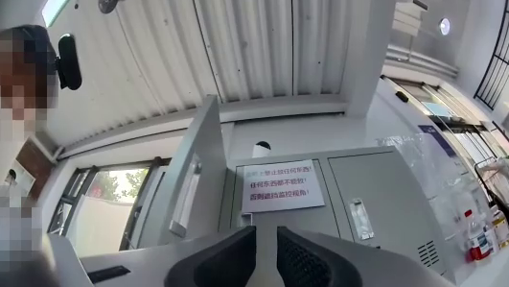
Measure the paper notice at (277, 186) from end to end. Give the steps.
True span ≈ 21.3 cm
Edges: (243, 190), (319, 182)
Apparent span = √((319 - 243)² + (190 - 182)²) = 76 px
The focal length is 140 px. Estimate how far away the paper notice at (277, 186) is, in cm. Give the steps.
Depth = focal length · true span / apparent span = 140 · 21.3 / 76 = 39.2 cm
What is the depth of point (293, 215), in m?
0.335
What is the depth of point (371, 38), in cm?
75.6
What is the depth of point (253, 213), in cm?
34.8
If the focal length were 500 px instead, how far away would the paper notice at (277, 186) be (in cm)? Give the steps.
Depth = focal length · true span / apparent span = 500 · 21.3 / 76 = 140.1 cm
